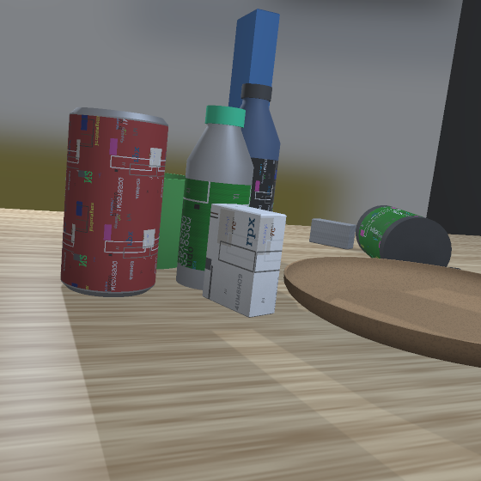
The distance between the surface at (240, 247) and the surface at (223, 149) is 8.2 cm.
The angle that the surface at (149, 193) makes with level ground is 90°.
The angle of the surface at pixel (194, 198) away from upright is 0°.
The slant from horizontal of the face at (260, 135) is 65°.
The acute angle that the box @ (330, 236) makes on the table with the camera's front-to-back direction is 56°.
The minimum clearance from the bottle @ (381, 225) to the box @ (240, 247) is 17.9 cm.
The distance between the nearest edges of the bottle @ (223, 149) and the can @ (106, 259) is 2.2 cm.
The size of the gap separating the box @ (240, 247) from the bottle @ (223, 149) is 0.7 cm.
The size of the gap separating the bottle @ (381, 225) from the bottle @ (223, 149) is 15.1 cm.
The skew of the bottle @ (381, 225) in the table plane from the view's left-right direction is 89°.
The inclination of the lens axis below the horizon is 9°.
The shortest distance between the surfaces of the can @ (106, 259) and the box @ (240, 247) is 3.5 cm.
